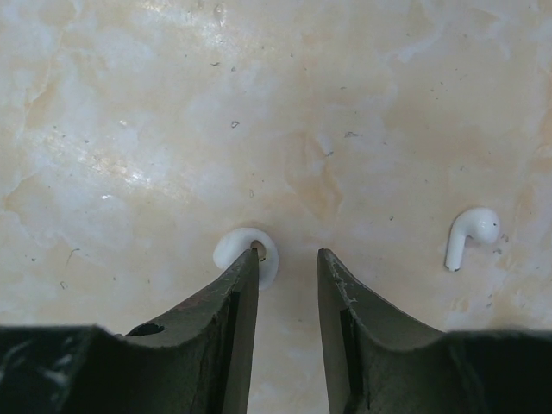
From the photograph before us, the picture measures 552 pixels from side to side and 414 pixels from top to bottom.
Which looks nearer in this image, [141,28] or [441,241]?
[141,28]

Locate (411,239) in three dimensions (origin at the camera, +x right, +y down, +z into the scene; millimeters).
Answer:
(60, 14, 162)

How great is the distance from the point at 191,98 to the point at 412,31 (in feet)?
0.287

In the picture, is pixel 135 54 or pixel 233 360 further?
pixel 135 54

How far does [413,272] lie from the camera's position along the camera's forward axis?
16.6 centimetres

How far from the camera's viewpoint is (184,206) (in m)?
0.157

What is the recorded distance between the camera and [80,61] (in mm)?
140

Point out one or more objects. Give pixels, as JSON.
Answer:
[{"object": "white earbud", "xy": [241, 246]}]

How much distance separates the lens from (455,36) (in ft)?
0.453

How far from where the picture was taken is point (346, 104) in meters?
0.145

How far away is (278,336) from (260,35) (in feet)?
0.426

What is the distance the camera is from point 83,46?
5.46 inches

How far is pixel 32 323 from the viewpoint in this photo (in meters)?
0.171

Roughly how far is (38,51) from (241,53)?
0.073 meters

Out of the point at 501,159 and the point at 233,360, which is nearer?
the point at 233,360

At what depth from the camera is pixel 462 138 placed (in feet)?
0.489

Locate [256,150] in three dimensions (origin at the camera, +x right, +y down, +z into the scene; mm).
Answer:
(-7, -23, 150)

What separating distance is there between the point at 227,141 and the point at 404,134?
71 millimetres
